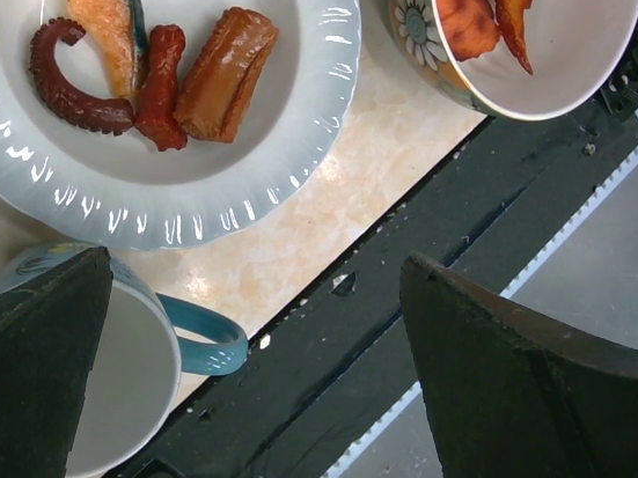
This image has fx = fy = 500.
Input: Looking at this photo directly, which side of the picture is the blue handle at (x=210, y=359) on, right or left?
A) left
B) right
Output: A
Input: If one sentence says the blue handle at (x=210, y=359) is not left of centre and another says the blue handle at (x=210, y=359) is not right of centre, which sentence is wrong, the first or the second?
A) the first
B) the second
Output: A
